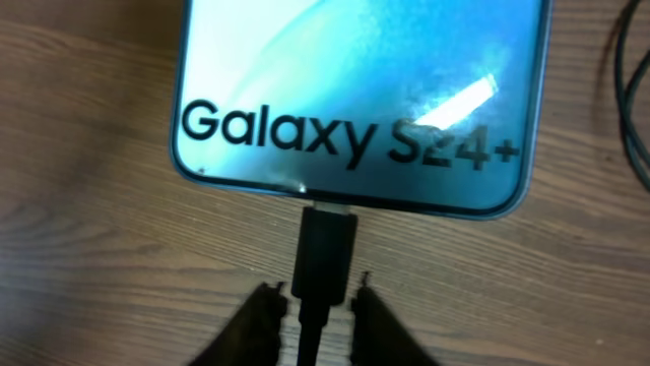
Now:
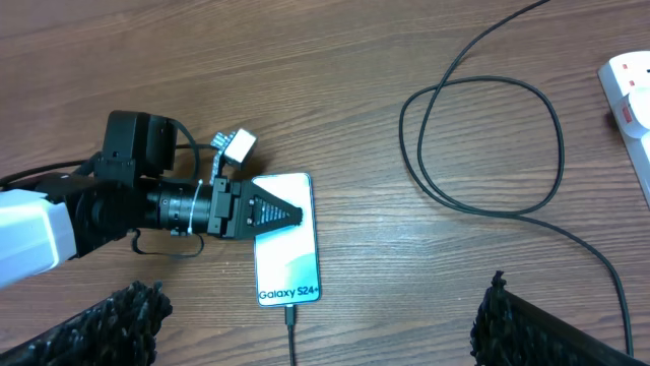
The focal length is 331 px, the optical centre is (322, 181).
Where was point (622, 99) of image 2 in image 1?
out of view
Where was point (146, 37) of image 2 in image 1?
out of view
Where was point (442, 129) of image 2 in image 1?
out of view
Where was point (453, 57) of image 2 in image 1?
out of view
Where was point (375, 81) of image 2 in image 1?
out of view
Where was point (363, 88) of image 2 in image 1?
out of view
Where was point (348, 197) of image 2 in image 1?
hidden
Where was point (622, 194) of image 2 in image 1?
out of view
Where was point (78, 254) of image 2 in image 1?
moved
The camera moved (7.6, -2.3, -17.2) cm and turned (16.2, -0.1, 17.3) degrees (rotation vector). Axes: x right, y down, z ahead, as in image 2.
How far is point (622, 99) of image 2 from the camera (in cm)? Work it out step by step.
In image 1: out of view, so can't triangulate
Depth by eye ≈ 35.9 cm
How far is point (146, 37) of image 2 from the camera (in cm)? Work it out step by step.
In image 1: out of view, so can't triangulate
Depth by eye ≈ 57.2 cm
